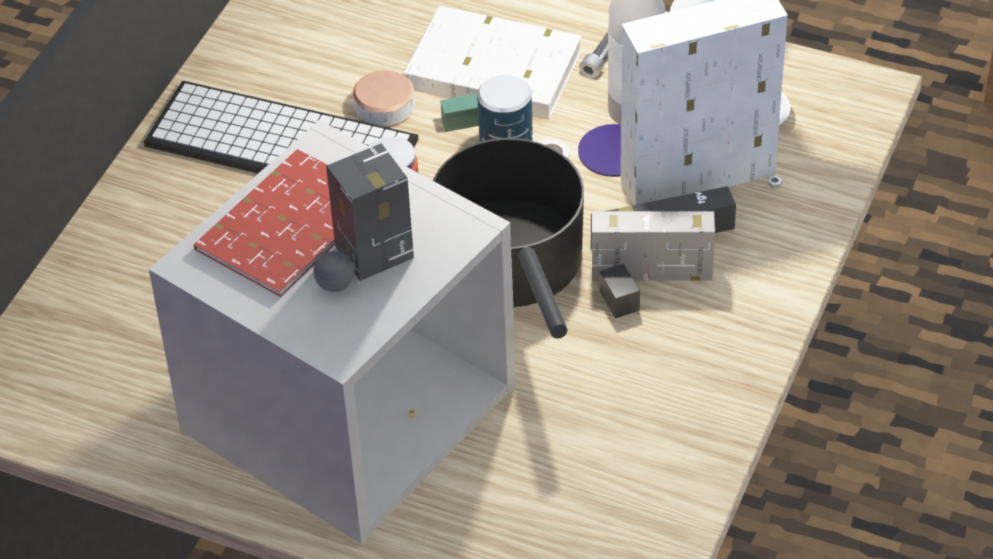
> Please estimate how far the ball near <333, 271> lies from the box near <701, 98>. (Unit: m)
~0.64 m
> What's the range from the camera to the ball near <333, 271>, in m?
~2.81 m
> I'd like the distance from the camera to the box near <701, 98>. (Unit: m)
~3.22 m
